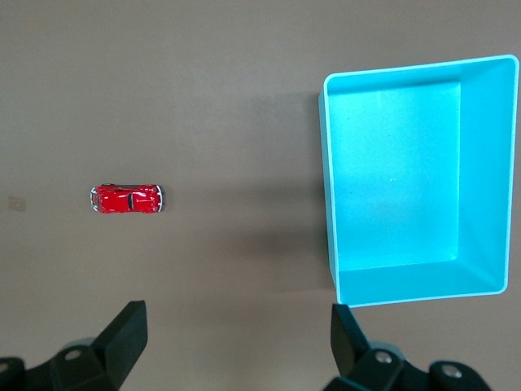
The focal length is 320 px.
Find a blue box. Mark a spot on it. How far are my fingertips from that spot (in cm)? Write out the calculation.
Where the fingertips would meet: at (241, 311), depth ≈ 16.4 cm
Blue box: at (399, 290), depth ≈ 46.6 cm
Forward = object depth − fingertip depth = 46.6 − 16.4 = 30.2 cm
Right of the fingertips ≈ 21.4 cm
Down from the fingertips ≈ 8.0 cm
Distance = √(forward² + right² + down²) = √(30.2² + 21.4² + 8.0²) = 37.9 cm
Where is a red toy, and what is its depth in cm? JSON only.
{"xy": [127, 199], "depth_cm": 48.4}
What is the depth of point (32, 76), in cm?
48.7
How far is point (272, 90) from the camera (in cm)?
48.9
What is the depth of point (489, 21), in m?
0.468
